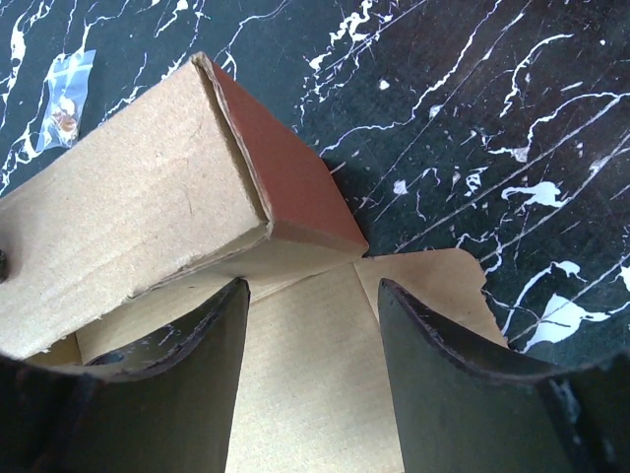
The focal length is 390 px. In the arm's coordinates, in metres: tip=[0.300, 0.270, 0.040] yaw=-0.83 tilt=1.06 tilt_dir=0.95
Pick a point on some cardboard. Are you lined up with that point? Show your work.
Cardboard: at (193, 182)
Spot straight below the gripper: (336, 292)
Error right in the picture ≈ -0.009 m
Error up in the picture ≈ 0.026 m
Picture right, in the arm's axes = (cos(yaw), sin(yaw)) = (cos(-0.83), sin(-0.83)) = (0.675, -0.738)
Picture up, in the arm's axes = (-sin(yaw), cos(yaw)) = (0.738, 0.675)
Move = error right · picture right + error up · picture up = -0.009 · (0.675, -0.738) + 0.026 · (0.738, 0.675) = (0.013, 0.024) m
Goal = tip + move = (0.300, 0.270) + (0.013, 0.024) = (0.313, 0.294) m
Distance to move = √(0.013² + 0.024²) = 0.027 m
Lined up (within 0.02 m)? 0.027 ≥ 0.02, so no
